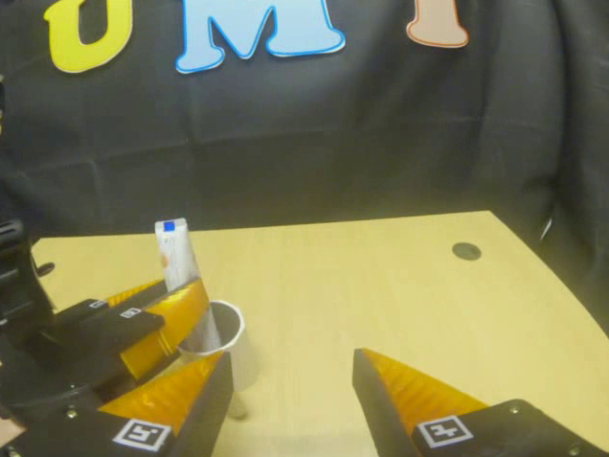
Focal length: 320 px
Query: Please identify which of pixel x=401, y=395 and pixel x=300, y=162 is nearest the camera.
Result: pixel x=401, y=395
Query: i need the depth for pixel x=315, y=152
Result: About 61.0 centimeters.
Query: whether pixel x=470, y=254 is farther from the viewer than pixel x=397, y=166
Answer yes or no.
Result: no
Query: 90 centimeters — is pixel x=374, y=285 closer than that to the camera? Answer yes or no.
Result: yes
